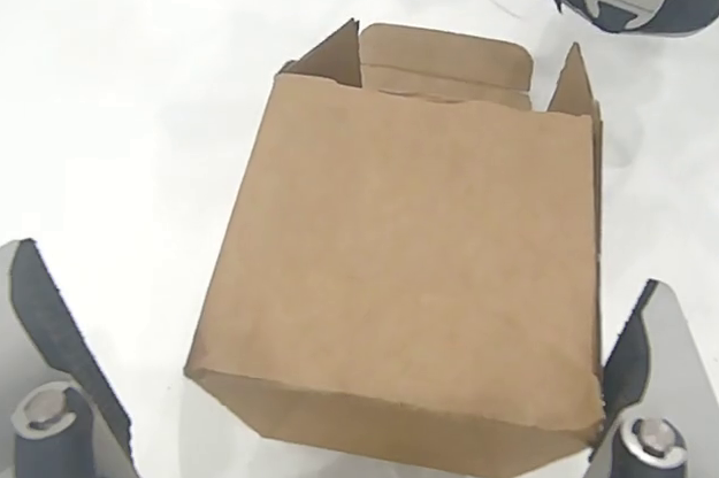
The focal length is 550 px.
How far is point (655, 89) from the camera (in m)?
0.244
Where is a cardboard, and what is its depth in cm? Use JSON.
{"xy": [399, 301], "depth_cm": 10.9}
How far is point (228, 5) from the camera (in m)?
0.270
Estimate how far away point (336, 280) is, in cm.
11.1
